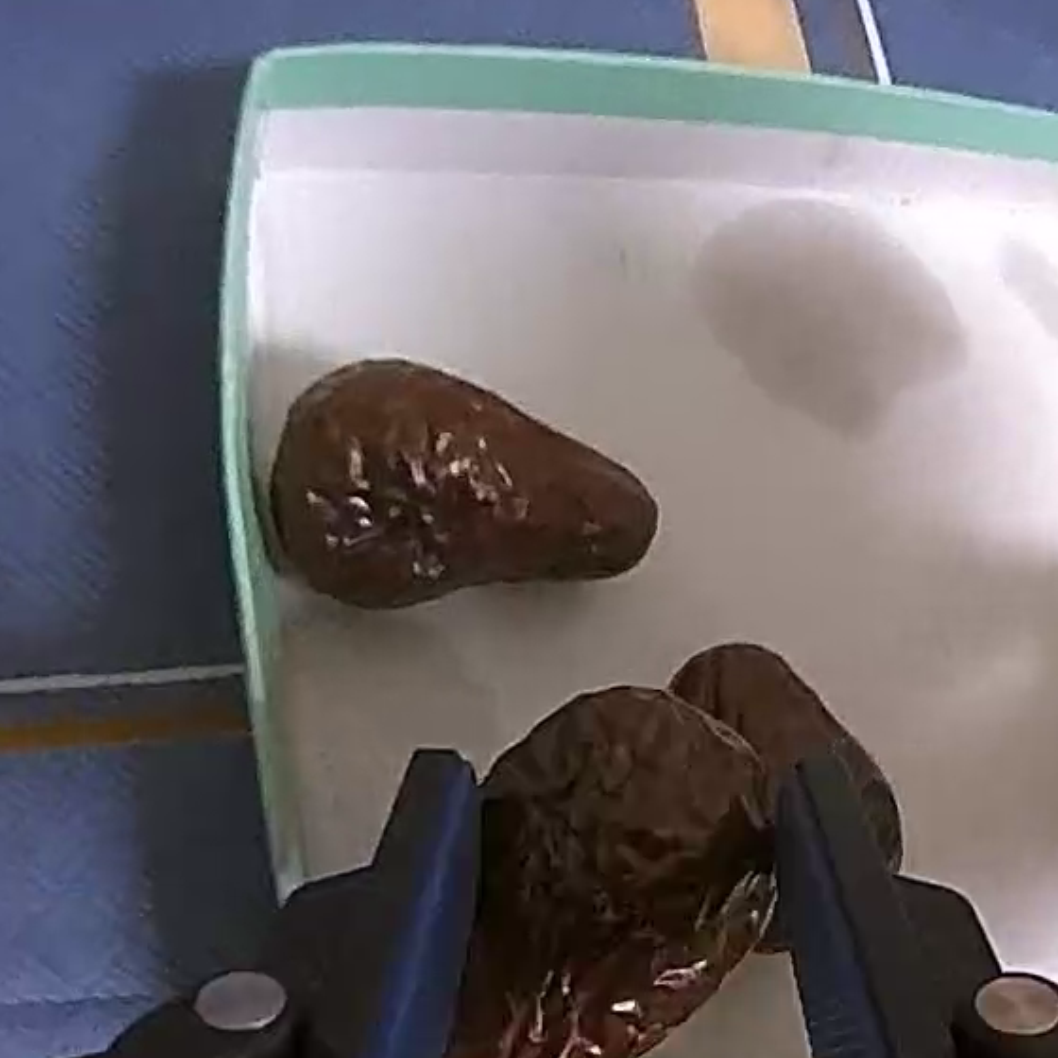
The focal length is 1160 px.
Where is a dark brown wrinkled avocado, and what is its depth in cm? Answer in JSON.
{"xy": [409, 482], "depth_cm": 15.1}
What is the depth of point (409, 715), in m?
0.167
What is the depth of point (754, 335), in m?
0.215
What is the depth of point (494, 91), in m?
0.187
